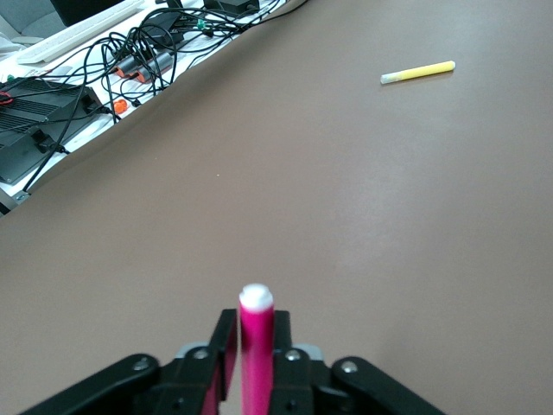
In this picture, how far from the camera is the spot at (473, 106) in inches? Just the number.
20.6
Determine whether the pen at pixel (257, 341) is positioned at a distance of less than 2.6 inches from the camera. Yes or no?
No.
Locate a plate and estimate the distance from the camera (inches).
No plate in this image.
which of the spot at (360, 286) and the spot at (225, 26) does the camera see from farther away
spot at (225, 26)
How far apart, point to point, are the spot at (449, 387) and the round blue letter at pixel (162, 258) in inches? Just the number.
No round blue letter in this image.
